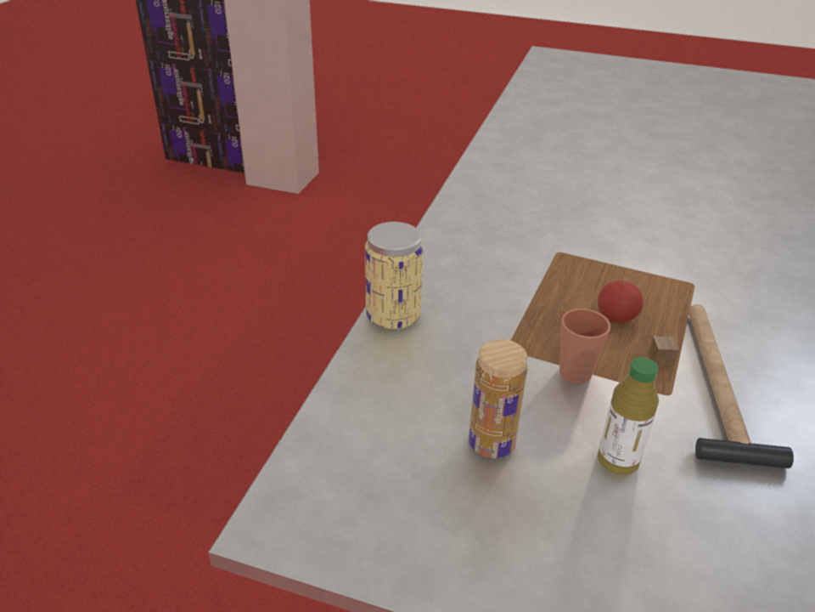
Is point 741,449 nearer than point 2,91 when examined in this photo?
Yes

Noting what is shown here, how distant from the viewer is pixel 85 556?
5.293 ft

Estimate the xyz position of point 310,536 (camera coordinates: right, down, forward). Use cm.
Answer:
(-10.9, 25.8, 81.8)

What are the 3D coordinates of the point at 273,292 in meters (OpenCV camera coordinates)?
(-0.446, -0.044, 2.436)

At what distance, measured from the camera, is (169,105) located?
3.068 metres

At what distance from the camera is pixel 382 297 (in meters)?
1.087

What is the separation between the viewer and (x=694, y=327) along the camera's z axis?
112.3cm

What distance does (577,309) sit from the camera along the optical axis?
102.2cm

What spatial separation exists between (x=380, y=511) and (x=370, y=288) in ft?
1.187

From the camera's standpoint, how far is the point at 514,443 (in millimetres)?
912

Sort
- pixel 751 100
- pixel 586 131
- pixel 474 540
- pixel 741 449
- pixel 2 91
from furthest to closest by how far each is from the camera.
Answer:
pixel 2 91
pixel 751 100
pixel 586 131
pixel 741 449
pixel 474 540

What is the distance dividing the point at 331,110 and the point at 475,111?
743 millimetres

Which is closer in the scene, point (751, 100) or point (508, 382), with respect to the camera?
point (508, 382)

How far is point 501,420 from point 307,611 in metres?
0.878

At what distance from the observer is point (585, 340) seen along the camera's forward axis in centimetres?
97.6

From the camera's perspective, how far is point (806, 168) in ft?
5.323

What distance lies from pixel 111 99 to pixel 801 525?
381.3cm

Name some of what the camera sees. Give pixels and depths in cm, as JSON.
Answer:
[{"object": "block", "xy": [664, 350], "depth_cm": 105.3}, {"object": "bottle", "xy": [630, 418], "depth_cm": 84.6}]
